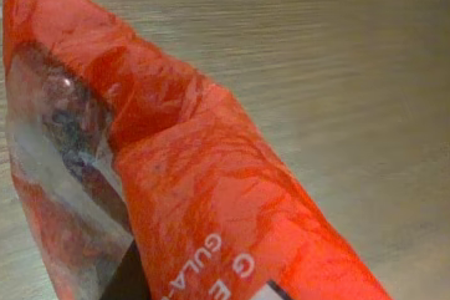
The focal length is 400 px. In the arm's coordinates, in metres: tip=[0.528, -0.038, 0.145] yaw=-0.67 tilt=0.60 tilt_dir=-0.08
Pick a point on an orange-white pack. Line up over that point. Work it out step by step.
Orange-white pack: pixel (147, 164)
Where the gripper would land: (65, 140)
Offset right in the image ≈ -0.017 m (measured parallel to the ground, though from here the point appears right of the landing spot)
Offset up in the image ≈ 0.026 m (measured parallel to the ground, though from here the point appears below the landing spot)
Image right, in the arm's axes = (cos(yaw), sin(yaw)) = (cos(-0.67), sin(-0.67)) = (0.784, -0.621)
Image up, in the arm's axes = (-sin(yaw), cos(yaw)) = (0.621, 0.784)
Move = offset right × image right + offset up × image up = -0.017 × (0.784, -0.621) + 0.026 × (0.621, 0.784) = (0.003, 0.031) m
Goal = tip + move = (0.528, -0.038) + (0.003, 0.031) = (0.531, -0.007) m
Distance to move = √(0.003² + 0.031²) = 0.031 m
Already lined up (within 0.02 m)? 0.031 ≥ 0.02, so no
